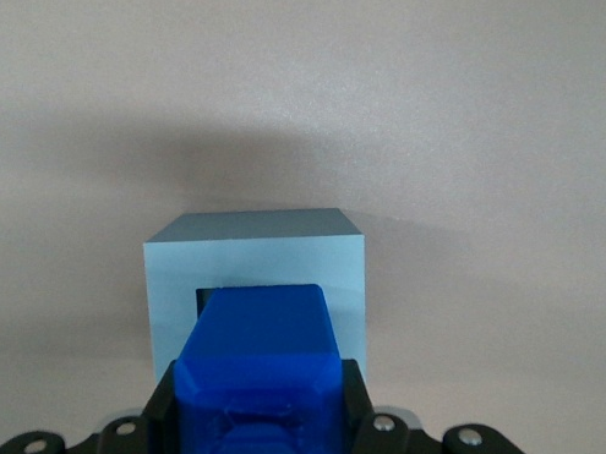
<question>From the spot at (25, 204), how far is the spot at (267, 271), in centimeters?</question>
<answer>roughly 15.9 cm</answer>
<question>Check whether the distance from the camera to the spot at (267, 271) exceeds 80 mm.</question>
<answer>yes</answer>
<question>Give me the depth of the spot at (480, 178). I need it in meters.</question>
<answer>roughly 0.275 m</answer>
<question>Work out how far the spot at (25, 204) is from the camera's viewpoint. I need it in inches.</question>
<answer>roughly 10.3 in</answer>
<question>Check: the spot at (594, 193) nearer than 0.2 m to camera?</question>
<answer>no</answer>
